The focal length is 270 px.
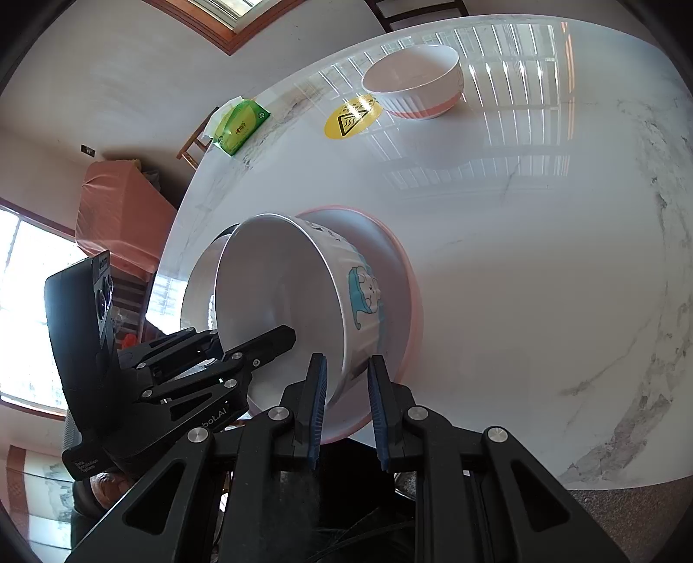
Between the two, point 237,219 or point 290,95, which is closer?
point 237,219

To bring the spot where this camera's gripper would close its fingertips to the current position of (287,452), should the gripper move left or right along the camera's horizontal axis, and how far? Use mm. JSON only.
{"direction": "left", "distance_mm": 17}

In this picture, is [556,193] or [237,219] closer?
[556,193]

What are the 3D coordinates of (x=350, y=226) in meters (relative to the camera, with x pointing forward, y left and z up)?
(0.157, -0.003, 0.041)

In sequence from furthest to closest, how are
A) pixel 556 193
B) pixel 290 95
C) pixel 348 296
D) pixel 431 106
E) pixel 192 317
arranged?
pixel 290 95 → pixel 192 317 → pixel 431 106 → pixel 556 193 → pixel 348 296

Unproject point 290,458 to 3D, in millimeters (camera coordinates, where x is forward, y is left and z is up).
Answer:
(63, 15, -45)

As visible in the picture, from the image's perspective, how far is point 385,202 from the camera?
0.245 metres

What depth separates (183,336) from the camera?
0.586 ft

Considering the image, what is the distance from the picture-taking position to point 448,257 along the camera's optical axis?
0.198m

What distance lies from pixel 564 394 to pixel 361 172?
28.3 centimetres

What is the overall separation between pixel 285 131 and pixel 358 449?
53.7cm

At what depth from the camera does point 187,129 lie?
1333mm

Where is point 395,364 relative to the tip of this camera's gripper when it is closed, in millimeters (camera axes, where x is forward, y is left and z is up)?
(9, -25, -1)

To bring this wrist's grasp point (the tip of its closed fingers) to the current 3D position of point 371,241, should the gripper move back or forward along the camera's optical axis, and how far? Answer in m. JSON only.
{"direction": "forward", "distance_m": 0.020}

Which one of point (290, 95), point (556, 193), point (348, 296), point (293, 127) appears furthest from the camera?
point (290, 95)

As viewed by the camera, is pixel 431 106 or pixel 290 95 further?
pixel 290 95

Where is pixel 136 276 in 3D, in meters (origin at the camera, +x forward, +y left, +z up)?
(2.135, 2.172, 0.186)

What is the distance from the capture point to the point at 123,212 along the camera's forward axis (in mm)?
1515

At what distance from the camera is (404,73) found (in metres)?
0.235

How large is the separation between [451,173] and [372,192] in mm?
83

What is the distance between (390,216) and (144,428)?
24.5cm

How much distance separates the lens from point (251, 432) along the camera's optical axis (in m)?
0.067

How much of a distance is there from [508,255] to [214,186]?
0.586 m

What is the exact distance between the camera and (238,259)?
0.161 metres

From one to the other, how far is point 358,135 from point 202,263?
0.281m

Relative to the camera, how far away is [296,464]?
6.3 cm

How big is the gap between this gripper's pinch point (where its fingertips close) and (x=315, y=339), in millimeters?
49
